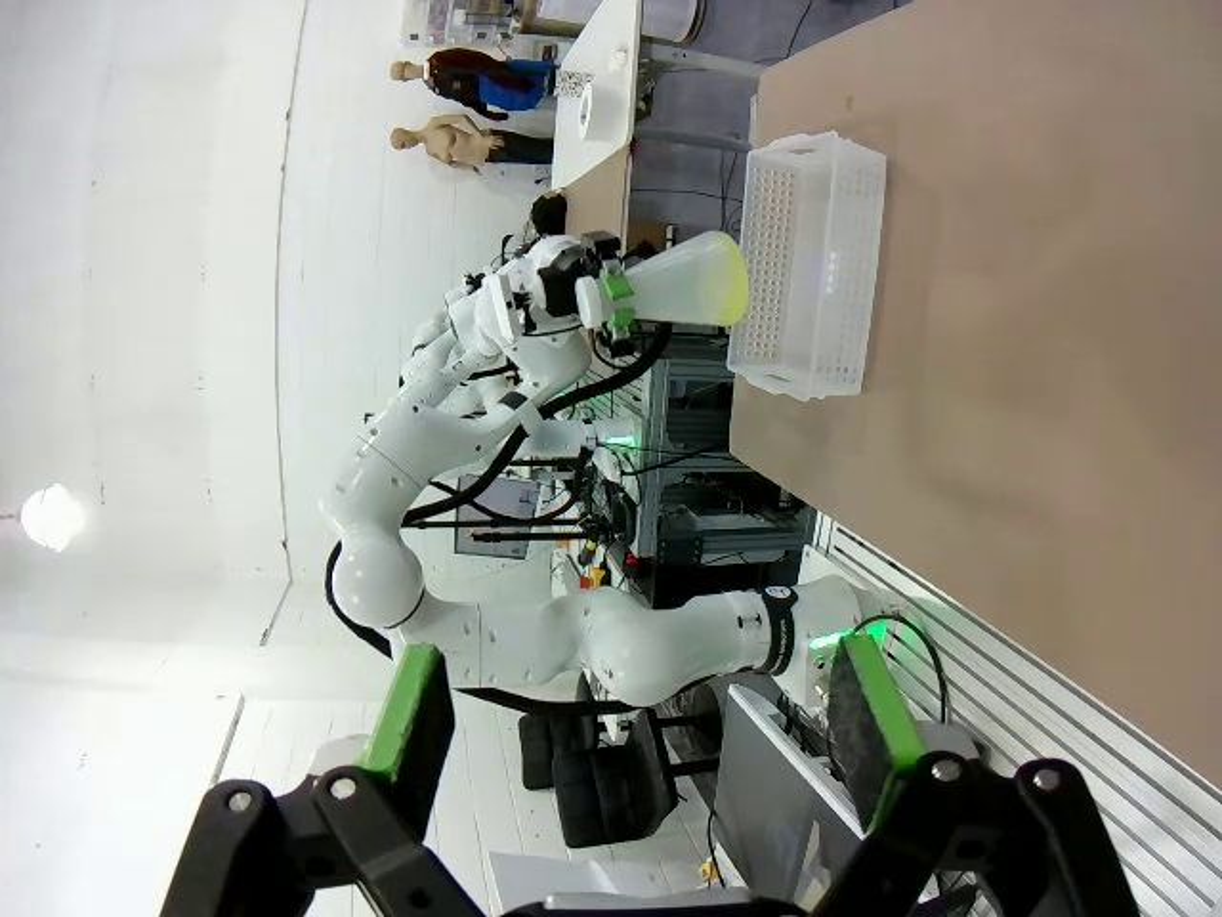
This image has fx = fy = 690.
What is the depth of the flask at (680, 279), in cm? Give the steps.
Actual span ≈ 12.5 cm
Edge pixels: (627, 279), (747, 279)
Apparent span = 747 − 627 = 120 px
Distance = focal length × actual span / apparent span = 690 × 12.5 / 120 = 71.9 cm
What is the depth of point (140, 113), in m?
3.618
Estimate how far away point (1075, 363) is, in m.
0.444
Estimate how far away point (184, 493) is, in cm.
433.3
